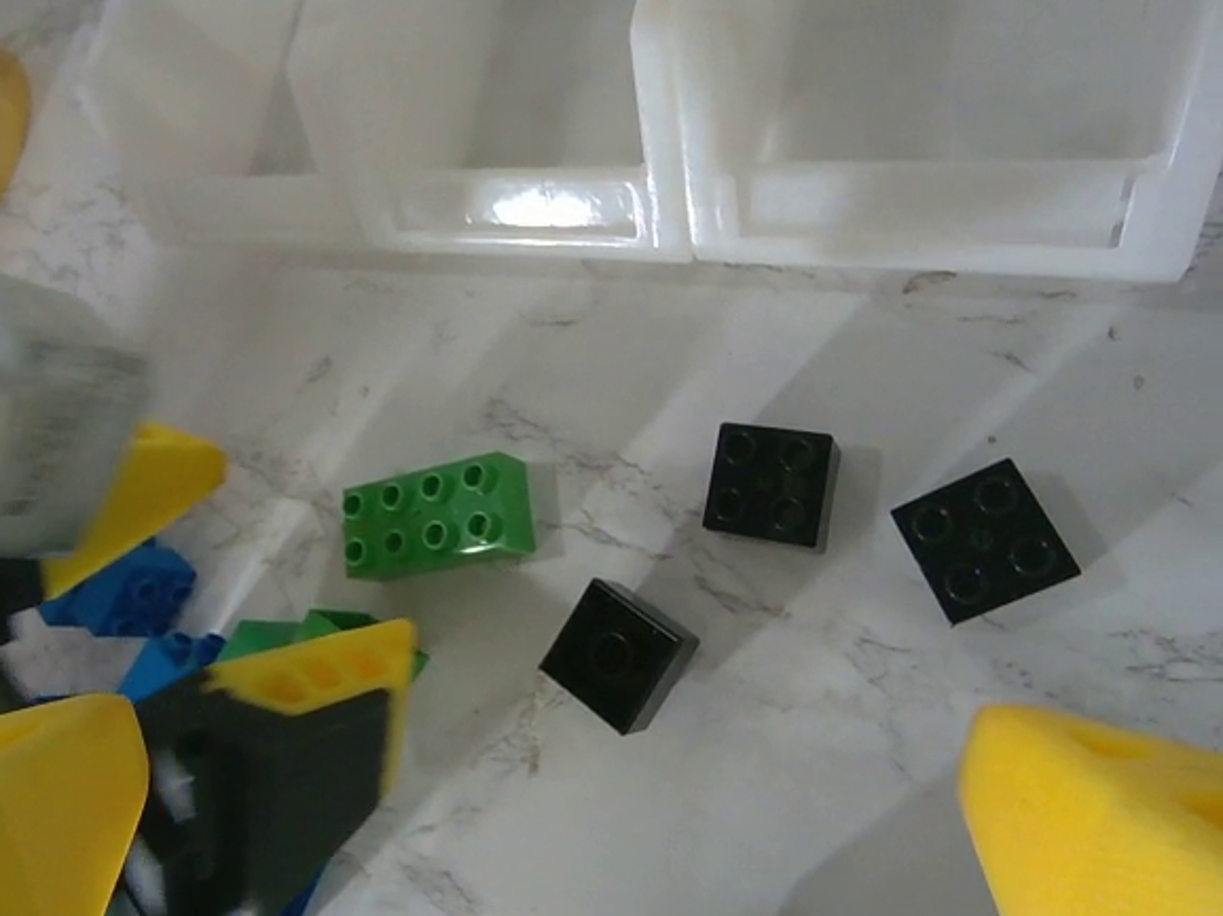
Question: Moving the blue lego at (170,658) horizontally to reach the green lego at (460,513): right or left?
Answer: right

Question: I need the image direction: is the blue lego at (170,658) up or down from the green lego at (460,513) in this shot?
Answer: down

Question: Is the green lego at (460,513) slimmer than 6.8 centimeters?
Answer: yes

